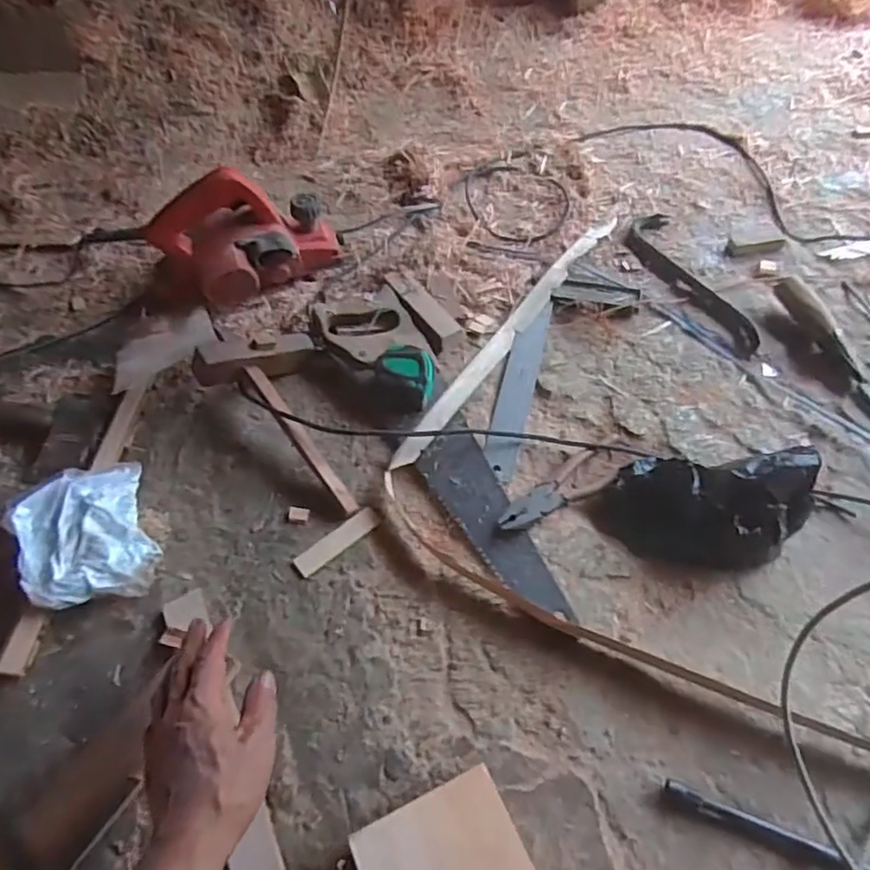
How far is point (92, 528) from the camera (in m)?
0.618
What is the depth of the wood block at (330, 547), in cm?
64.0
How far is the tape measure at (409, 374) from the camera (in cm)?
73.3
